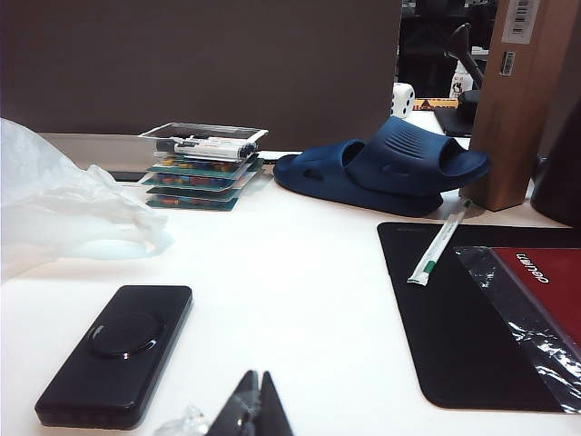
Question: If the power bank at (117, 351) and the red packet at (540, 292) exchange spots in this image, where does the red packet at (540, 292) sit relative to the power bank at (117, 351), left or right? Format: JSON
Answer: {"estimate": "left"}

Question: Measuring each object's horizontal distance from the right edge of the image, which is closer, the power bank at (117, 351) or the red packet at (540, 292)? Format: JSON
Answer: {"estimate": "the red packet"}

